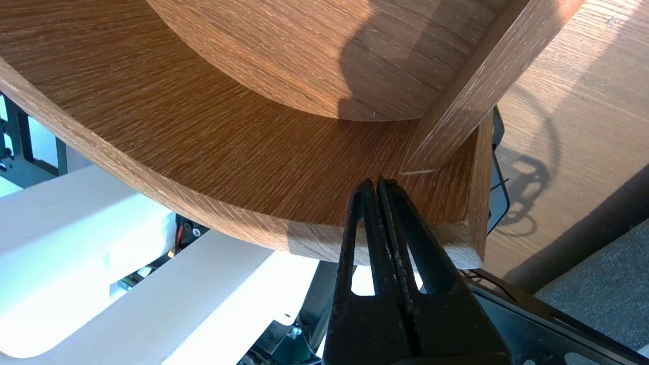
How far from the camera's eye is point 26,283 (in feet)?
0.593

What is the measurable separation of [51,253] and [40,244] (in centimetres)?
1.1

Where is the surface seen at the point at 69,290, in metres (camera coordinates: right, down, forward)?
(-0.171, 0.070, 0.214)

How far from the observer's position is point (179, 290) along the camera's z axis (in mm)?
190

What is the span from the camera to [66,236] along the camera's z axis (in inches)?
7.55

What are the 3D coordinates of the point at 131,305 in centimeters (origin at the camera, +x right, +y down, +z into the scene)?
(-10.8, 6.8, 18.0)

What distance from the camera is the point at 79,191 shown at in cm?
21.1

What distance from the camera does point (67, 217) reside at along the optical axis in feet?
0.638

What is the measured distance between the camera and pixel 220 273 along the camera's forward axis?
0.203 m

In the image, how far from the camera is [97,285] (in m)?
0.239

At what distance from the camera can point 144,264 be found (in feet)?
0.936

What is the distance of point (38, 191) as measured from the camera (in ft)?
0.662

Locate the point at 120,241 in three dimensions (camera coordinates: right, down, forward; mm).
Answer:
(-149, 41, 234)
